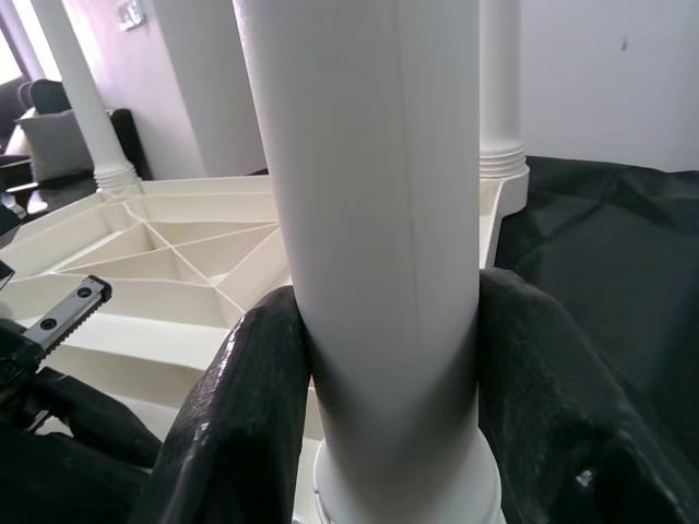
From this vantage point, how far off is point x=316, y=128? Give it in inches. Format: JSON Answer: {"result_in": 2.5}
How far away does point x=418, y=225 sit from the point where this was shot? Give it in inches. Format: JSON Answer: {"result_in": 2.7}
I'd like the distance from the camera to point x=438, y=162. Give it in inches. Format: JSON Answer: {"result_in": 2.6}
